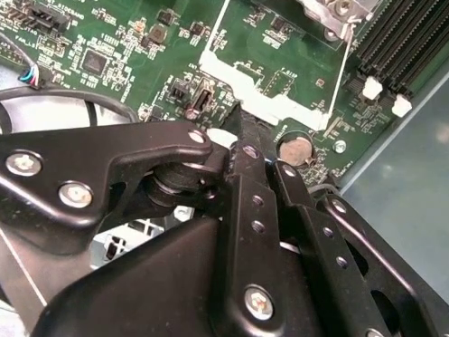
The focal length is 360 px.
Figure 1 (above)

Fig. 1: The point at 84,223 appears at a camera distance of 0.066 m.
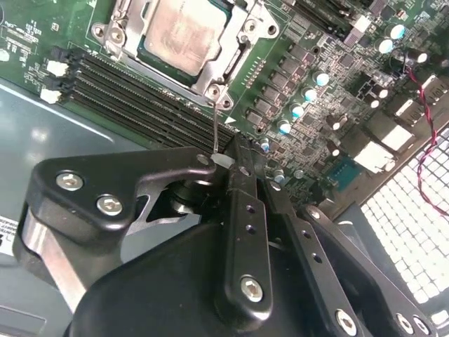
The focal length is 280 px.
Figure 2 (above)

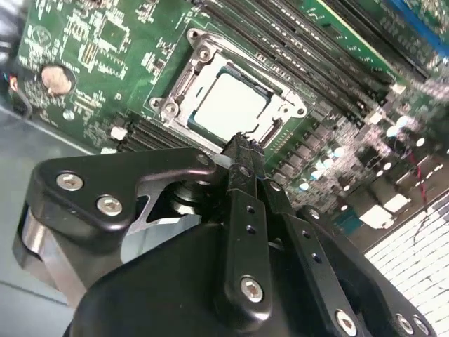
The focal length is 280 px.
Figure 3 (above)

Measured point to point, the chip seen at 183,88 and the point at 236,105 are 0.039 m apart.
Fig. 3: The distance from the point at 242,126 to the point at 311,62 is 0.065 m.
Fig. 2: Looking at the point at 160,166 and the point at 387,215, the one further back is the point at 387,215.
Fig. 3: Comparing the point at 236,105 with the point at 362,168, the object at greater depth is the point at 362,168.
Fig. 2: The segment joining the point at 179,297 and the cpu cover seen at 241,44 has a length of 0.158 m.
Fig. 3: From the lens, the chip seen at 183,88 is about 0.196 m away.
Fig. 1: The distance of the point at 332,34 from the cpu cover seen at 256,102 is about 0.052 m.
